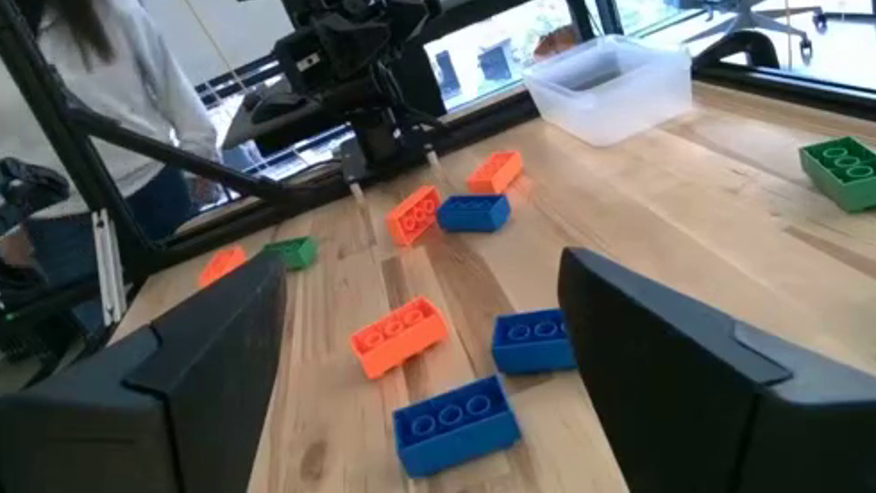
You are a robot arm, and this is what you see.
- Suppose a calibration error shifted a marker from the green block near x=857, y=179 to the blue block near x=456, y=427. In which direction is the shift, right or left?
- Left.
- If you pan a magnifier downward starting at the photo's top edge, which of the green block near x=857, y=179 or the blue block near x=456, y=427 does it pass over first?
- The green block.
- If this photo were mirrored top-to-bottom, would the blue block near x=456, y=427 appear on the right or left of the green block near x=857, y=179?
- Left.
